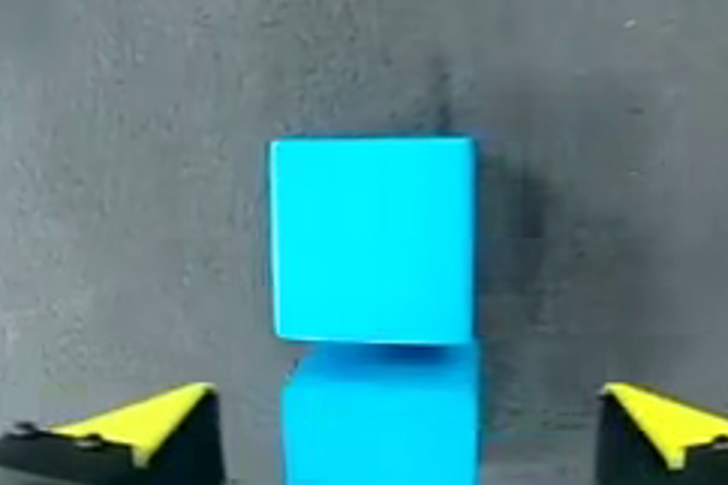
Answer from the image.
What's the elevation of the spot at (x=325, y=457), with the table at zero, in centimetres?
Its height is 3.0 centimeters.

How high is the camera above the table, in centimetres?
The camera is at 11.5 centimeters.

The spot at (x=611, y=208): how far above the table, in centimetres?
It's 0.0 centimeters up.

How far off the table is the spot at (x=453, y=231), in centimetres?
It's 2.8 centimeters up.

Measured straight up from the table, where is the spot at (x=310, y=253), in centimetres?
It's 2.9 centimeters up.

